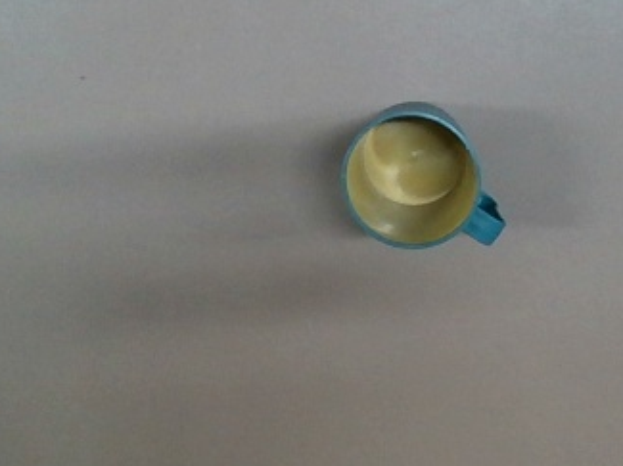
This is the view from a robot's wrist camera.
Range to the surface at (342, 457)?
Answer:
Roughly 59.6 cm.
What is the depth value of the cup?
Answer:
Roughly 52.3 cm.
